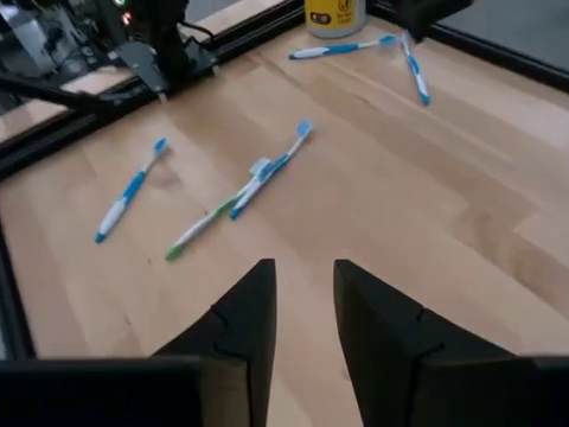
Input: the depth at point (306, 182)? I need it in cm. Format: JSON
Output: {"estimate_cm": 49.2}
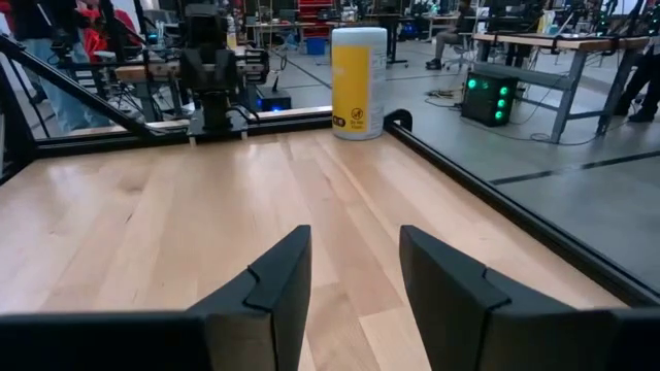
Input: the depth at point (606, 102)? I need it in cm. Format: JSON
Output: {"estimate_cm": 299.5}
